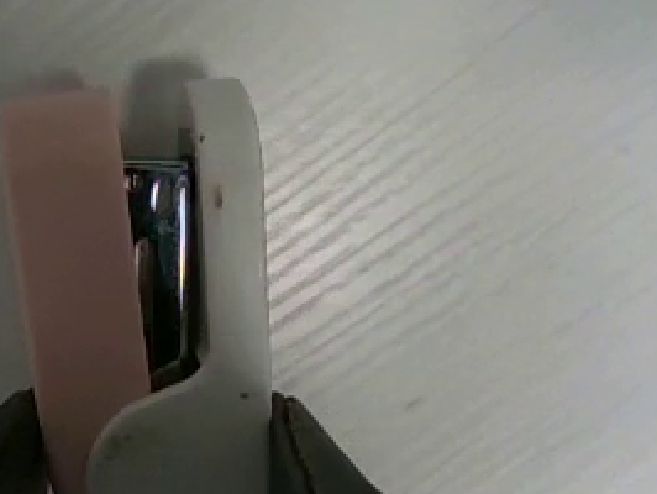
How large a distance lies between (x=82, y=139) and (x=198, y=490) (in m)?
0.050

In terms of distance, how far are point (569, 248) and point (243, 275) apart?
0.219 ft

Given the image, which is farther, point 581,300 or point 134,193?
point 581,300

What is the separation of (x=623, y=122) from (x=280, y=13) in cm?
6.1

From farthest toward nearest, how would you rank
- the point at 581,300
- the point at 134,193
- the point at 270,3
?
1. the point at 581,300
2. the point at 270,3
3. the point at 134,193

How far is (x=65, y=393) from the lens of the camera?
12.4 cm

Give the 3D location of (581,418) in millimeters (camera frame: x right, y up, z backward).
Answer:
(44, -31, -176)

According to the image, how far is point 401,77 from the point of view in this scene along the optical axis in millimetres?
155

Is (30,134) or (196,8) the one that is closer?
(30,134)

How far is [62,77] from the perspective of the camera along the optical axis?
0.140m

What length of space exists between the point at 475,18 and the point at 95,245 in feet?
0.237

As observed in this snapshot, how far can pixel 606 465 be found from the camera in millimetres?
180

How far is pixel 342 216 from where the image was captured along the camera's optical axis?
156mm

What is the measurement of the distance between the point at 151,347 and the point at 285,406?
2.1 centimetres

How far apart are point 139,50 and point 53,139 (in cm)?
2.9

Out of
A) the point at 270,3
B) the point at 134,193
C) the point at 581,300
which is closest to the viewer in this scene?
the point at 134,193

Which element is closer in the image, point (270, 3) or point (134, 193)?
point (134, 193)

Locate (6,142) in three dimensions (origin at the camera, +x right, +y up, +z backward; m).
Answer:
(-0.040, 0.013, -0.118)

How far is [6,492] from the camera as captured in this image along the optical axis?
4.16 inches

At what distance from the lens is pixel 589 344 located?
17.4 centimetres

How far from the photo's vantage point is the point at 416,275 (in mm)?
162

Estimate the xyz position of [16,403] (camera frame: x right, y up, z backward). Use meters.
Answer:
(-0.044, -0.022, -0.132)

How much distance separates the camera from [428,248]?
162mm
